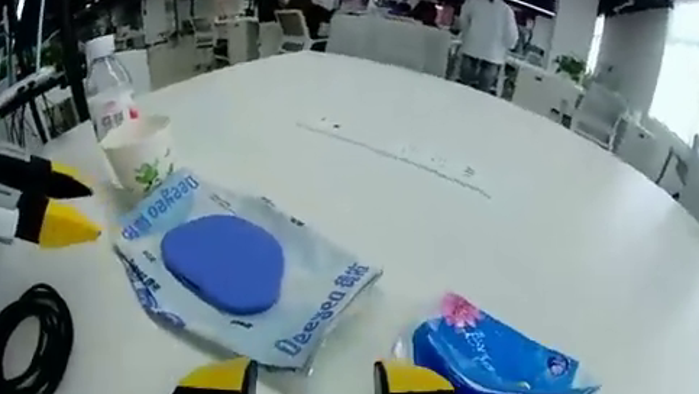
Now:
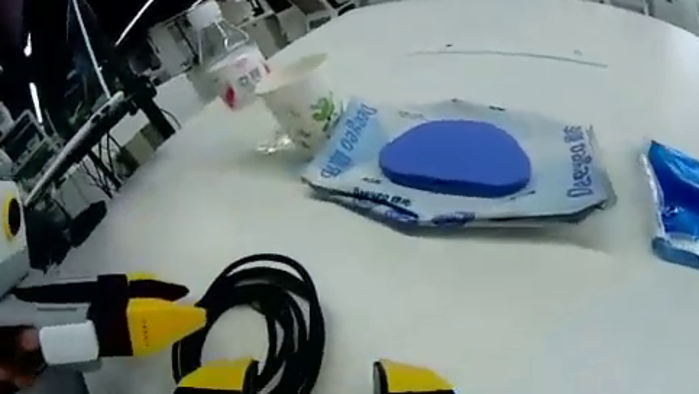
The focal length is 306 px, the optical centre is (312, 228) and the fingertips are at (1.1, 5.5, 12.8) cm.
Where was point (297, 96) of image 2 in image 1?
[127, 157]
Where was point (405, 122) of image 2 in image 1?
[211, 207]
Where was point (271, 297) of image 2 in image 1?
[48, 315]
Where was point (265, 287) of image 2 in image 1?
[48, 308]
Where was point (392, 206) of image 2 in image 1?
[145, 286]
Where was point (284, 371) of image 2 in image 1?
[37, 376]
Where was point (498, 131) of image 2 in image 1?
[277, 248]
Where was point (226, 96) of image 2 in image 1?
[94, 126]
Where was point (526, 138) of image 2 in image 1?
[298, 265]
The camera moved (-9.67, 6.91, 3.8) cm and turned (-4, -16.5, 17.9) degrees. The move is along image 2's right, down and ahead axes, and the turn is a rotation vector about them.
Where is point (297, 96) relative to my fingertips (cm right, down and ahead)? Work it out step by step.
Same point in image 1: (127, 157)
Lens distortion: too large to triangulate
Estimated depth: about 22.4 cm
Right of the camera: about -1.2 cm
Down from the camera: about -10.4 cm
From the fingertips = (right, down, depth) - fingertips = (-1.2, -10.4, 22.4) - (1.1, 5.5, 12.8) = (-2.3, -15.9, 9.6) cm
Between the fingers? no
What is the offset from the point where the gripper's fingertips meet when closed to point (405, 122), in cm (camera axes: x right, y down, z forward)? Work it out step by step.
Same point in image 1: (211, 207)
Lens distortion: too large to triangulate
Estimated depth: about 23.8 cm
Right of the camera: about 7.8 cm
Down from the camera: about -8.9 cm
From the fingertips = (right, down, depth) - fingertips = (7.8, -8.9, 23.8) - (1.1, 5.5, 12.8) = (6.7, -14.4, 11.0) cm
Between the fingers? no
